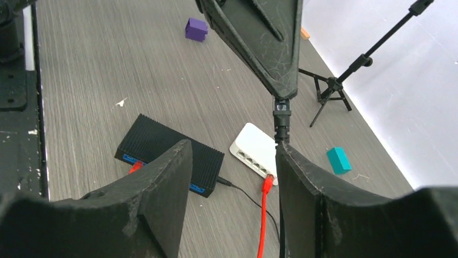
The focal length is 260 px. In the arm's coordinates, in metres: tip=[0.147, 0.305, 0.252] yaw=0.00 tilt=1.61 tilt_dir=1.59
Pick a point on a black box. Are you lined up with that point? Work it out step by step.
Black box: pixel (149, 139)
Where the gripper would land if it went straight down: (147, 253)
Gap right in the picture ≈ -0.034 m
Gap up in the picture ≈ 0.133 m
Picture right, in the arm's axes = (cos(yaw), sin(yaw)) = (cos(0.00), sin(0.00)) = (1.000, 0.000)
Picture up, in the arm's axes = (-sin(yaw), cos(yaw)) = (0.000, 1.000)
Move = gap right * picture right + gap up * picture up = -0.034 * (1.000, 0.000) + 0.133 * (0.000, 1.000) = (-0.034, 0.133) m
Target = tip + move = (0.147, 0.305) + (-0.034, 0.133) = (0.113, 0.438) m
Length of the move = sqrt((-0.034)^2 + 0.133^2) = 0.137 m
Lined up (within 0.02 m)? 0.137 >= 0.02, so no
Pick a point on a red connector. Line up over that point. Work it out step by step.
Red connector: pixel (267, 183)
Where the gripper would land if it went straight down: (147, 253)
Gap right in the picture ≈ 0.154 m
Gap up in the picture ≈ 0.112 m
Picture right, in the arm's axes = (cos(yaw), sin(yaw)) = (cos(0.00), sin(0.00)) = (1.000, 0.000)
Picture up, in the arm's axes = (-sin(yaw), cos(yaw)) = (0.000, 1.000)
Move = gap right * picture right + gap up * picture up = 0.154 * (1.000, 0.000) + 0.112 * (0.000, 1.000) = (0.154, 0.112) m
Target = tip + move = (0.147, 0.305) + (0.154, 0.112) = (0.301, 0.417) m
Length of the move = sqrt(0.154^2 + 0.112^2) = 0.190 m
Already lined up (within 0.02 m)? 0.190 >= 0.02, so no
